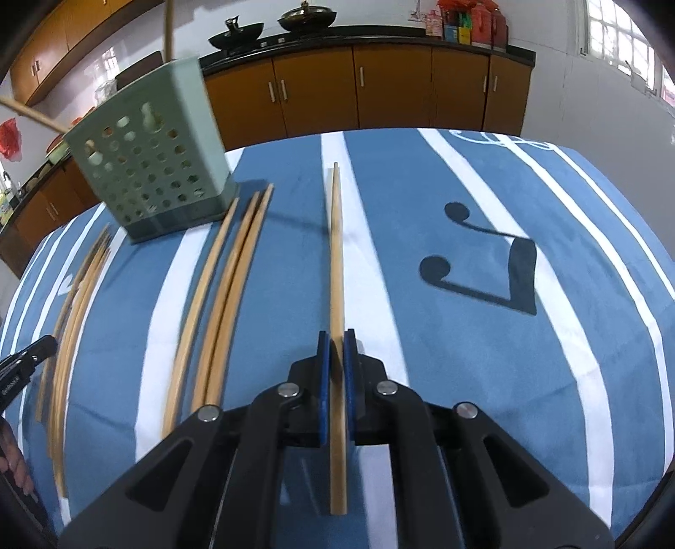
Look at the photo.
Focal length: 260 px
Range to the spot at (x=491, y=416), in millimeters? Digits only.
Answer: 96
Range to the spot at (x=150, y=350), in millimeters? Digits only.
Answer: 134
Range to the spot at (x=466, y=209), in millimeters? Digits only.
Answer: 190
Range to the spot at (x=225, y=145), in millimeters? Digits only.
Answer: 1158
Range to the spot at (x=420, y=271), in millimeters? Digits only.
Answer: 155
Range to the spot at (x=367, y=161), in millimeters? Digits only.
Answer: 247
